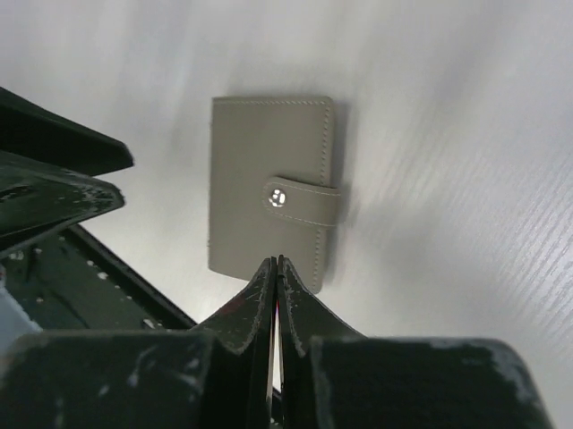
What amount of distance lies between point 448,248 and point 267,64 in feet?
0.45

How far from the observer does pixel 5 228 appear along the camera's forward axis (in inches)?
6.10

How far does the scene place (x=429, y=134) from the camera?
0.16 meters

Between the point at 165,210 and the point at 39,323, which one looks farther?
the point at 39,323

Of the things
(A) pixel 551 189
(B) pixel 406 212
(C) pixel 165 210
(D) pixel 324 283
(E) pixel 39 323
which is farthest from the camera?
(E) pixel 39 323

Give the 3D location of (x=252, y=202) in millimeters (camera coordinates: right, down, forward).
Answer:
(-19, -9, 201)

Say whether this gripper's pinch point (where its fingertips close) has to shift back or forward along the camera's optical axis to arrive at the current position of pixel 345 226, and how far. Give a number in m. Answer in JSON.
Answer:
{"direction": "forward", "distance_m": 0.041}

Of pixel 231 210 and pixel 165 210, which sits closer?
pixel 231 210

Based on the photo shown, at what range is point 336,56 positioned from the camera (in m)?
0.18

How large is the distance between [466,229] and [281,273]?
0.10 metres

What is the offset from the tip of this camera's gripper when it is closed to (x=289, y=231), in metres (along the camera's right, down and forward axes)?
(0.005, -0.013, 0.041)

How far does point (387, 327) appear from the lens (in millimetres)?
188

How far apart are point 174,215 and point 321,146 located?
13.0cm

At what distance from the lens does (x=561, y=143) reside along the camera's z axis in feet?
0.46

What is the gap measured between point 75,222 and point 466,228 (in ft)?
0.60

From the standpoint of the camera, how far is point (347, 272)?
0.19 meters

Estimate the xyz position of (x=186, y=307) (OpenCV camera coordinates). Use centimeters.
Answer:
(-7.4, 6.7, 26.1)

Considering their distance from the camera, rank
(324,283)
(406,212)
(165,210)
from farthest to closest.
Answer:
(165,210) > (324,283) > (406,212)

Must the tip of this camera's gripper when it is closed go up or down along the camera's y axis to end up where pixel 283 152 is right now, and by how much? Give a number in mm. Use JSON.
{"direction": "up", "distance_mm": 55}

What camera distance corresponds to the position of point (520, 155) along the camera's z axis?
0.15 metres

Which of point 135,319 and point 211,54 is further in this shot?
point 135,319

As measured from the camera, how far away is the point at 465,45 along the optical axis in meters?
0.15

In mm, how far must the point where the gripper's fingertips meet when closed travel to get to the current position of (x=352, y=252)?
57

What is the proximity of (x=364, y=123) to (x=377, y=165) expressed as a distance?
0.87 inches

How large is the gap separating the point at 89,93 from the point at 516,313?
1.060 feet

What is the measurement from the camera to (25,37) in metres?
0.31

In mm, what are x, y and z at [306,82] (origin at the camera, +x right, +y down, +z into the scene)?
(11, -73, 189)
